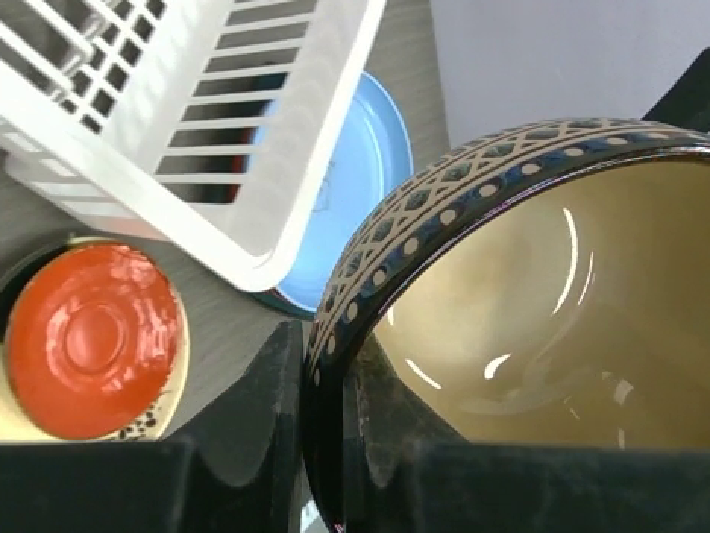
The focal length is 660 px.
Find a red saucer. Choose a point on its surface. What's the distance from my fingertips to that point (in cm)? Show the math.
Where the fingertips would meet: pixel (315, 329), depth ≈ 14.9 cm
Red saucer: pixel (94, 328), depth ≈ 39.1 cm
Ahead = object depth - fingertip depth = 39.1 - 14.9 = 24.2 cm
Right of the fingertips ≈ -13.7 cm
Down from the fingertips ≈ 3.0 cm
Straight-line distance = sqrt(ahead^2 + right^2 + down^2) = sqrt(24.2^2 + (-13.7)^2 + 3.0^2) = 28.0 cm
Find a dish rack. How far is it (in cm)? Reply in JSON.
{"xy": [126, 18], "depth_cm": 40.9}
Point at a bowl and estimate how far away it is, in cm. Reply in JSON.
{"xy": [590, 290], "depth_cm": 16.9}
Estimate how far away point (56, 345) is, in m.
0.370
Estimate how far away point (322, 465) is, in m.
0.118
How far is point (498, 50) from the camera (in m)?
0.755
